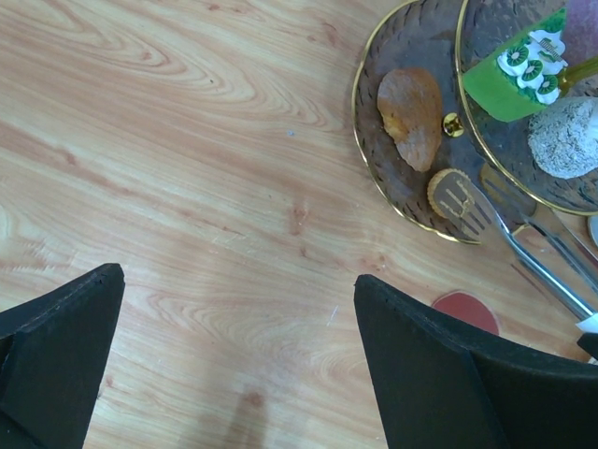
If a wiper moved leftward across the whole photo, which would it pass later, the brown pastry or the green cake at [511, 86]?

the brown pastry

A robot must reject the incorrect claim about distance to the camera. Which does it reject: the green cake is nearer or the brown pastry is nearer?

the brown pastry is nearer

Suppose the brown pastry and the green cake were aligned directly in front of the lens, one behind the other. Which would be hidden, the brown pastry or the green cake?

the brown pastry

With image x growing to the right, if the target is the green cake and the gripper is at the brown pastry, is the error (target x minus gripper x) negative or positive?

positive

